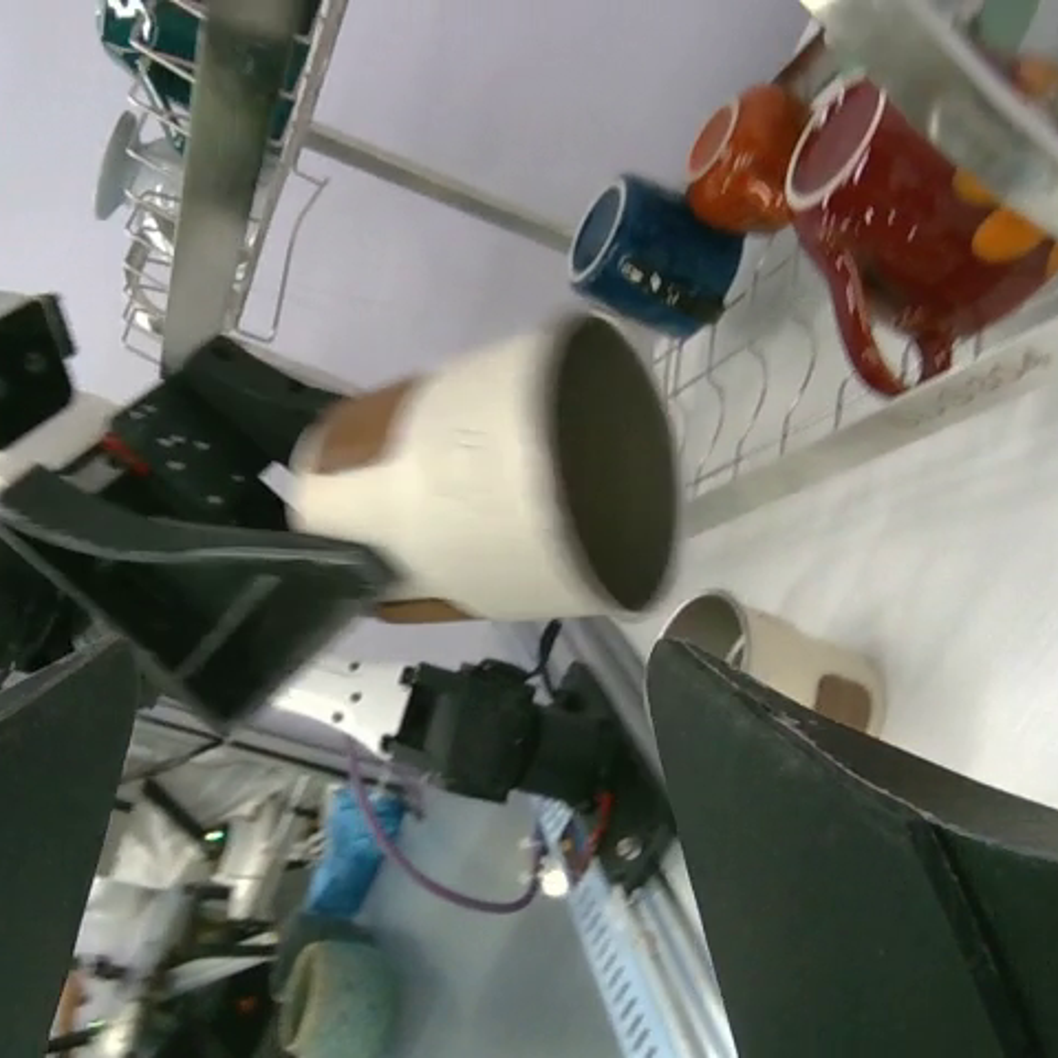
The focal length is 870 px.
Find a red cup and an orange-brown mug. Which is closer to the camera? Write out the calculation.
Red cup: at (913, 252), depth: about 33.3 cm
Orange-brown mug: at (737, 166), depth: about 48.7 cm
Compare the depths: 33.3 < 48.7
Answer: red cup
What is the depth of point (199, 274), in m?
0.411
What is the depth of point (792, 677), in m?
0.382
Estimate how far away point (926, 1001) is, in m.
0.072
